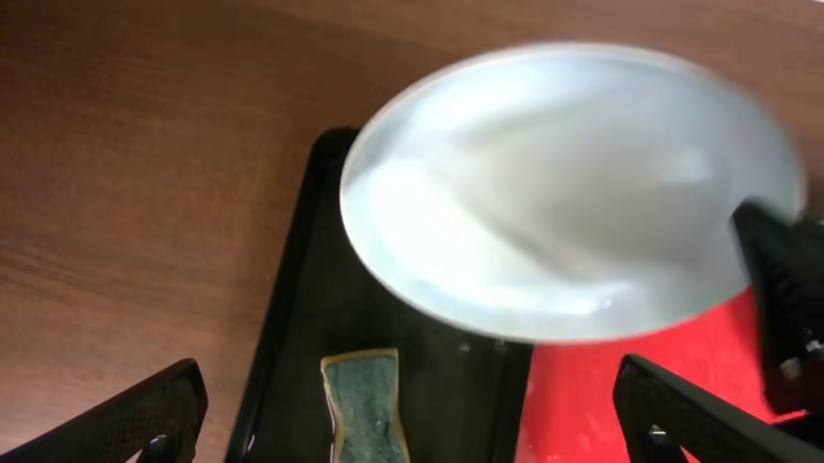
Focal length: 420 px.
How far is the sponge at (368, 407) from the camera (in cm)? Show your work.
True size ≈ 4.7 cm
Endpoints: (329, 412), (397, 405)
Size in pixels = sqrt((397 - 329)^2 + (412 - 405)^2) = 68 px
Distance = focal length * true size / size in pixels = 420 * 4.7 / 68 = 29.0 cm
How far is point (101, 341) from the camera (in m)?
0.306
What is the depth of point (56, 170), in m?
0.326
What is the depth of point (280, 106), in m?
0.353
